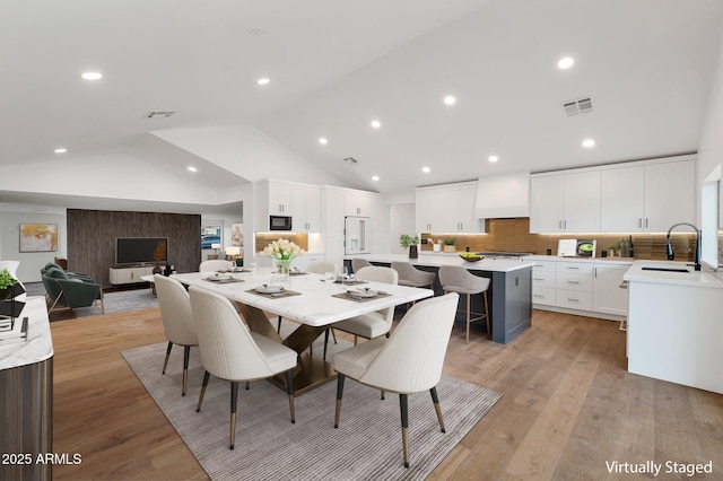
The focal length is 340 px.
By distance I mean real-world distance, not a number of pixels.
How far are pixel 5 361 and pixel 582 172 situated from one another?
635 centimetres

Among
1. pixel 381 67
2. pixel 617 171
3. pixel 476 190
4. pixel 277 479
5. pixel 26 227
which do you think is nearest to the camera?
pixel 277 479

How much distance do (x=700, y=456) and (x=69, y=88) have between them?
4.95 meters

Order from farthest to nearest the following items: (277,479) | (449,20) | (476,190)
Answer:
(476,190)
(449,20)
(277,479)

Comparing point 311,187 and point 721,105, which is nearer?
point 721,105

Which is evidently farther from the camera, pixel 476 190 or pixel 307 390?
pixel 476 190

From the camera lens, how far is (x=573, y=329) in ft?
14.6

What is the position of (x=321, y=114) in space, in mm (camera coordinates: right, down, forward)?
(-641, -2014, 5500)

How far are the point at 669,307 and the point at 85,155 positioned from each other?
8.02 metres

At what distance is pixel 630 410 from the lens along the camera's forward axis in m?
2.39

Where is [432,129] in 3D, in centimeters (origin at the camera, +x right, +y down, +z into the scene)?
(107, -169, 521)

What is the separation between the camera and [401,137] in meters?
5.63

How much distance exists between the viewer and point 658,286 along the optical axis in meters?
2.90

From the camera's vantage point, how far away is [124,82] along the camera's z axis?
290 centimetres

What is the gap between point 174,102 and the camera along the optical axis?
3.74 m

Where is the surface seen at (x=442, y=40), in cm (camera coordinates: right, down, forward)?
(82, -204, 351)

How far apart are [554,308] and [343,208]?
14.3 ft

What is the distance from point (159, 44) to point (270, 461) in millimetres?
2749

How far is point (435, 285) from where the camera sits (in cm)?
457

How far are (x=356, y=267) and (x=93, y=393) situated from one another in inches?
120

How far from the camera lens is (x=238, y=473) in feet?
5.77

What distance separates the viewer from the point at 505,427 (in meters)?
2.18

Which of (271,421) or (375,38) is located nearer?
(271,421)
